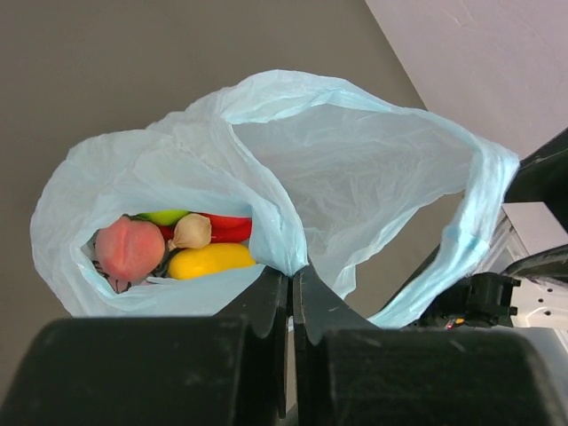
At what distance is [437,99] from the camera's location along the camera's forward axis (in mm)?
793

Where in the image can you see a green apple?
(167, 216)

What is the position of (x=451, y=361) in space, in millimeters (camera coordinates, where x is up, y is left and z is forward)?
(-14, -15, 32)

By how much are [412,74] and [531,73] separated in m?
0.24

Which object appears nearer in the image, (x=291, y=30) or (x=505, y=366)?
(x=505, y=366)

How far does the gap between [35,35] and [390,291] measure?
2.145 feet

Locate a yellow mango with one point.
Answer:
[212,259]

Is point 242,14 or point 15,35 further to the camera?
point 242,14

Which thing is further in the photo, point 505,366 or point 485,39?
point 485,39

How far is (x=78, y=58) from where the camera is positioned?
0.45 meters

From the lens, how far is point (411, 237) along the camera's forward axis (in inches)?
26.71

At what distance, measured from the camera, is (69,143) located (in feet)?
1.41

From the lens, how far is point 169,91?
0.50 metres

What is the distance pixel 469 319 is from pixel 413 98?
0.46m

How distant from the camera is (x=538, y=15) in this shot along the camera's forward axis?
58.5 cm

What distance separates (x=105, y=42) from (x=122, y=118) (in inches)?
4.34

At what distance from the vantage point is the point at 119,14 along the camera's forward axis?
19.06 inches

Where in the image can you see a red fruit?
(226, 224)

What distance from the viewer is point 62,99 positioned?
0.43 metres

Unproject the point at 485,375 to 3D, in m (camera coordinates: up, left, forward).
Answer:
(-0.014, -0.018, 0.031)
